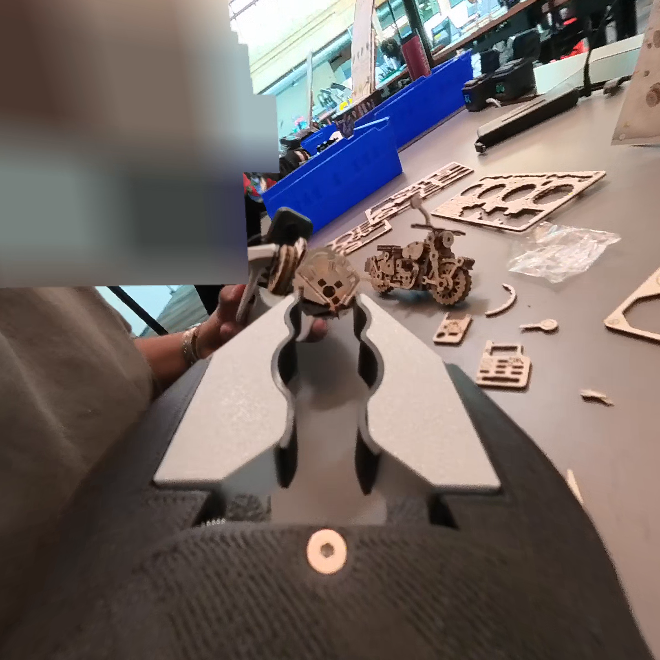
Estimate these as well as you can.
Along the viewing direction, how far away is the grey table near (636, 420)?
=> 5.9 inches.
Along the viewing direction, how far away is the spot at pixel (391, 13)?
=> 170.8 inches.
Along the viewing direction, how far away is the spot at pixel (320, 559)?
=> 2.0 inches.
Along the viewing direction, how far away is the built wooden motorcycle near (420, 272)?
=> 11.4 inches.
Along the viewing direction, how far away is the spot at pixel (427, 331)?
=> 10.6 inches.
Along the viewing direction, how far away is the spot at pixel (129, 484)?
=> 2.5 inches.
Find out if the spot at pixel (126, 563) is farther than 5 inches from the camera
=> No.
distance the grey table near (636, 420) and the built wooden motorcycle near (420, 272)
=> 7.0 inches.
